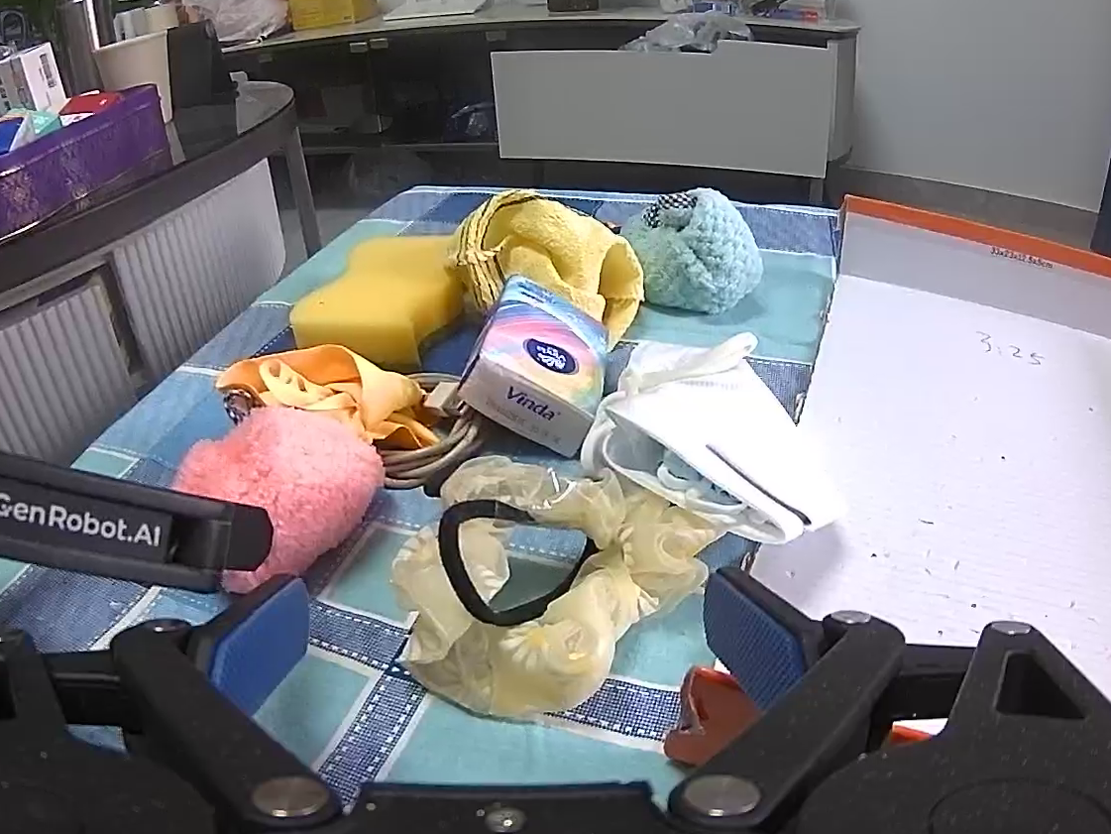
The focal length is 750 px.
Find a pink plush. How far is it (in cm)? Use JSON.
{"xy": [293, 463], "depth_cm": 20.8}
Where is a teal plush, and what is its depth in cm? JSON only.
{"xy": [696, 248], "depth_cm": 34.1}
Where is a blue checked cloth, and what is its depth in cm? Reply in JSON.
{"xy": [349, 709], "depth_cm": 19.0}
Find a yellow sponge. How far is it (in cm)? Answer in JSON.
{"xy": [398, 289], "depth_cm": 34.8}
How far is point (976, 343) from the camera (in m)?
0.317
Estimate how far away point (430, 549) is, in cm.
19.0
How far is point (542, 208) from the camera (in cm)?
33.1
